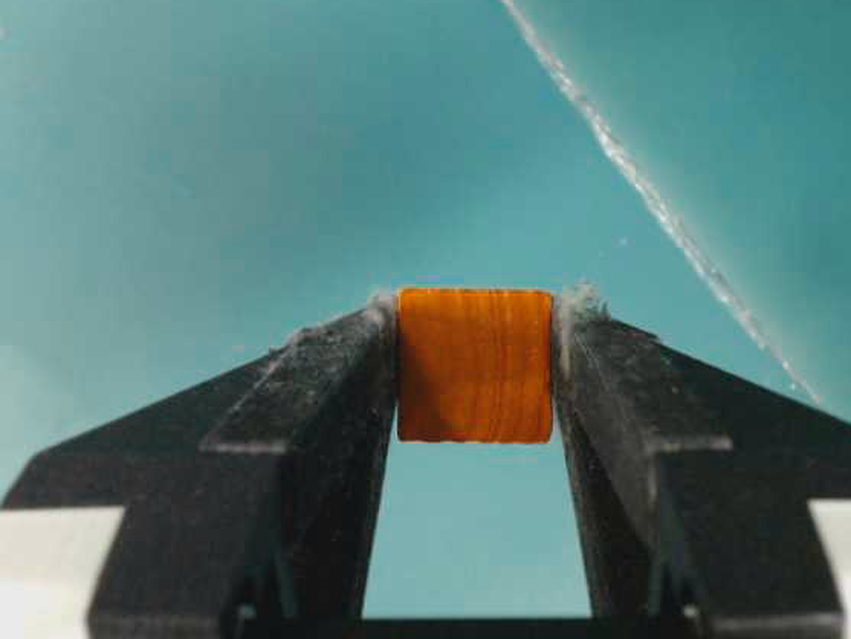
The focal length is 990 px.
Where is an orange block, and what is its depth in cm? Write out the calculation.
Position in the image: (477, 363)
Edges: (399, 366), (552, 366)
Size in pixels = 552 - 399 = 153 px
True size: about 2.2 cm
Distance from the camera = focal length * true size / size in pixels = 990 * 2.2 / 153 = 14.2 cm
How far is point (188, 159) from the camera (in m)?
0.318
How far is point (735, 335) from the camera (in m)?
0.307
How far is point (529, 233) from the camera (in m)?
0.313
